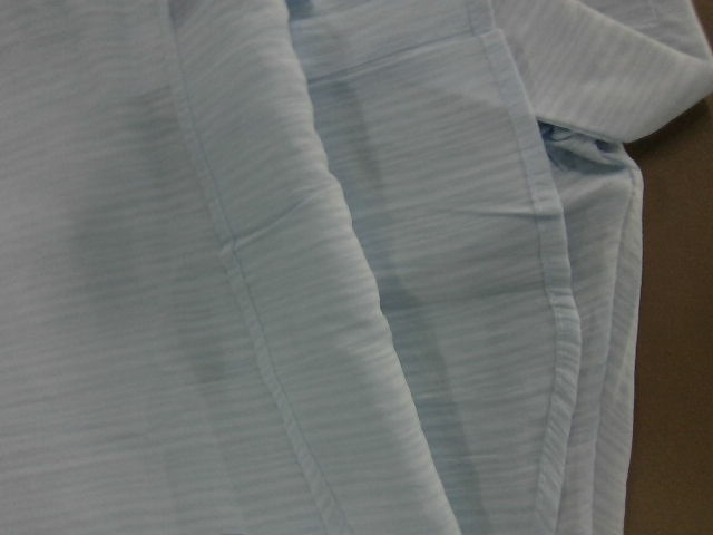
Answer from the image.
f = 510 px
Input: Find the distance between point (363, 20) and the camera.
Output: 219 mm
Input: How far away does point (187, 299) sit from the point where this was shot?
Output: 222 mm
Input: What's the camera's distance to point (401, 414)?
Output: 204 mm
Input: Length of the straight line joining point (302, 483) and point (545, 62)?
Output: 194 mm
